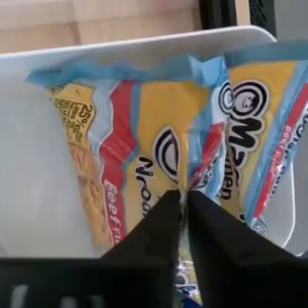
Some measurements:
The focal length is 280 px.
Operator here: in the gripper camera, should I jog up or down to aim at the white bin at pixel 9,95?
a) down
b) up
b) up
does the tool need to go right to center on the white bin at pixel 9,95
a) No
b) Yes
a) No
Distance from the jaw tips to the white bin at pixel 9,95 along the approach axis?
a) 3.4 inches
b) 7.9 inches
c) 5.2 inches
a) 3.4 inches
